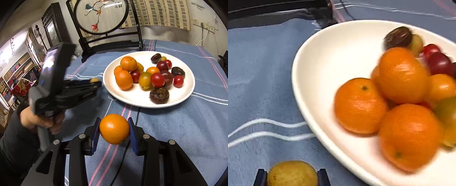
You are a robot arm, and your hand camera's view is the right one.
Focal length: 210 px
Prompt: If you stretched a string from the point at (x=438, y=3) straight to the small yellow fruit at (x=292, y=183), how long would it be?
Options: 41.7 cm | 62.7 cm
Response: 62.7 cm

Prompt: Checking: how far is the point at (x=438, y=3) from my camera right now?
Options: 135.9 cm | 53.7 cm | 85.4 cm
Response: 53.7 cm

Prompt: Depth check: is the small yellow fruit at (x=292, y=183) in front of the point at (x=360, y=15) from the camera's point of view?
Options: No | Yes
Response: Yes

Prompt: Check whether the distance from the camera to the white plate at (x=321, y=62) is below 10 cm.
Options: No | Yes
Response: No

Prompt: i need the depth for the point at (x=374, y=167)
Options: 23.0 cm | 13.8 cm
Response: 13.8 cm

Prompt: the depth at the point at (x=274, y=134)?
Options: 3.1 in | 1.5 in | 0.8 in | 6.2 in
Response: 6.2 in

